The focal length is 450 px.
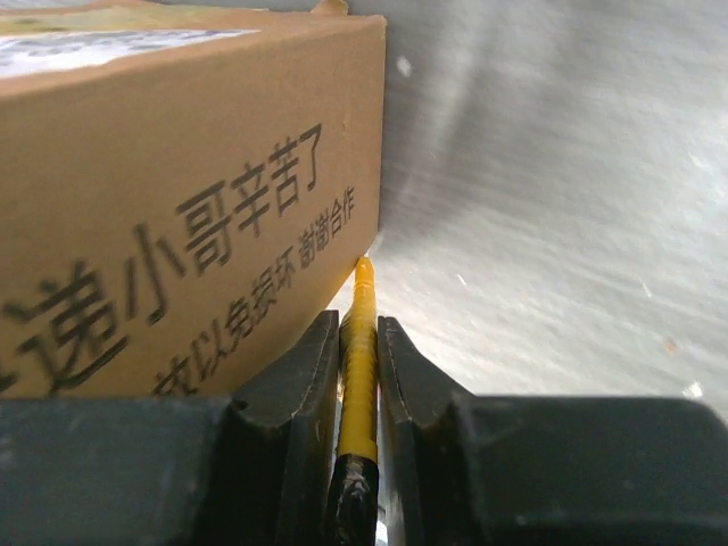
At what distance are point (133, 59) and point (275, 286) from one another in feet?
0.232

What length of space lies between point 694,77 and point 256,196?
146 mm

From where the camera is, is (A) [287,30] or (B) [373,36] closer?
(A) [287,30]

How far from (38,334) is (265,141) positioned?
6.3 cm

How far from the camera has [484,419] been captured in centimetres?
3.3

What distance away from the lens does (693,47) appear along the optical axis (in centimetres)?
14.2

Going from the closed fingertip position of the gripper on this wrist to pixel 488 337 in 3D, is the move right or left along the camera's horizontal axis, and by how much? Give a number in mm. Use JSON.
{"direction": "right", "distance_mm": 64}

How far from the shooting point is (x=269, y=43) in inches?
3.87

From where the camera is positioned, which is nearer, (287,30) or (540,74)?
(287,30)

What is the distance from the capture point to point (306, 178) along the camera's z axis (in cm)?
13.1

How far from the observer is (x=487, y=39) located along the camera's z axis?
16.2 centimetres

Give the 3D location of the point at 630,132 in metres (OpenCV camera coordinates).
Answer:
(0.095, -0.050, 0.158)

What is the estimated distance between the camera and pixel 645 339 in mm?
191

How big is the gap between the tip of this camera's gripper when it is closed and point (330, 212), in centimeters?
4.0

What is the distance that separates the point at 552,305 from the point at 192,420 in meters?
0.193

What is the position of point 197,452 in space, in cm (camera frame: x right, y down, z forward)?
(-1.2, 1.3, 3.2)

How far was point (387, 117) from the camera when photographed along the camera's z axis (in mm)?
189

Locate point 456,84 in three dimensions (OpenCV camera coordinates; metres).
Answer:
(0.035, -0.073, 0.173)

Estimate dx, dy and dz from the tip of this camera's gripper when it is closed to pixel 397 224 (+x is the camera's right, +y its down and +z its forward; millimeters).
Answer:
(18, -41, 61)

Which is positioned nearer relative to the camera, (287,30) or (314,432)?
(314,432)

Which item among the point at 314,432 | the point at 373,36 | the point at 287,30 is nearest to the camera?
the point at 314,432

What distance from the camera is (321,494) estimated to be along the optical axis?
8.4cm

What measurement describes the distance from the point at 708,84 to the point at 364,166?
0.388ft

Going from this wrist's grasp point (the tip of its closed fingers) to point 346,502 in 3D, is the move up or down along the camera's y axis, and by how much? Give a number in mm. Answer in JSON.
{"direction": "down", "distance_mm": 26}

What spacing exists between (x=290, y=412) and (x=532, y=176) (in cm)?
14.7

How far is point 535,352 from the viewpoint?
8.43 inches

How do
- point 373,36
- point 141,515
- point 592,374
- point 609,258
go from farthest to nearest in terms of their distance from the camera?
point 592,374
point 609,258
point 373,36
point 141,515
